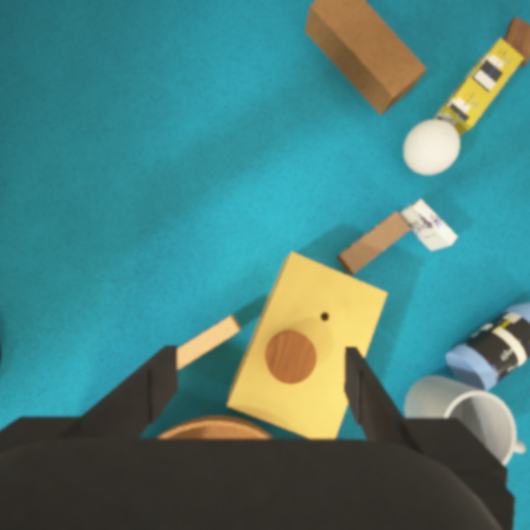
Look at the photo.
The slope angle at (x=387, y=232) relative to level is 1°.
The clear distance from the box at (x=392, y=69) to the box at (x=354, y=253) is 12.0 centimeters.
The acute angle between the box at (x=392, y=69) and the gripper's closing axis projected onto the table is 47°.
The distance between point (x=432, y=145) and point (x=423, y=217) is 7.3 centimeters.
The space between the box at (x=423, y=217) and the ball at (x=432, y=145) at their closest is 3.6 centimeters.
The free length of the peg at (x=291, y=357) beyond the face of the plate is 1.7 centimeters.
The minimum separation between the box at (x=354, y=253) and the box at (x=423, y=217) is 0.5 centimeters.
